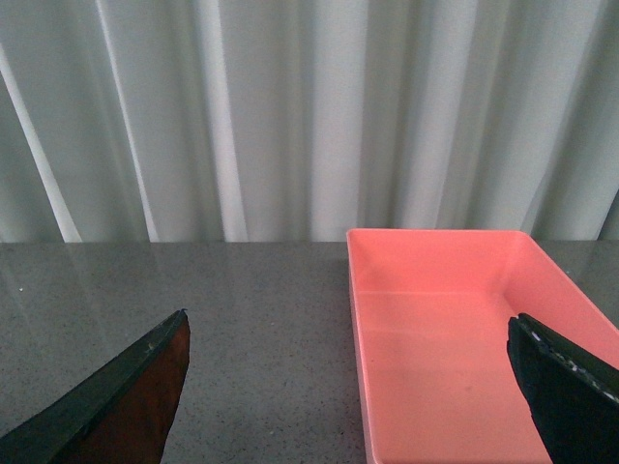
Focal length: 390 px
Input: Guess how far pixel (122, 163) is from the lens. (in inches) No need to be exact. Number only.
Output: 27
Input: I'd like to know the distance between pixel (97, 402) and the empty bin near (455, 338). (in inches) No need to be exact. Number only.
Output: 19
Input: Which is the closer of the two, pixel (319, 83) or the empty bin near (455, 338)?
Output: empty bin near (455, 338)
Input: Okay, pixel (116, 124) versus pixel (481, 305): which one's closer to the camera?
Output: pixel (481, 305)
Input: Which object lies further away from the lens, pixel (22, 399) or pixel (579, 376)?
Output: pixel (22, 399)
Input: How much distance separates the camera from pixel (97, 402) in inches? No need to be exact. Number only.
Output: 3
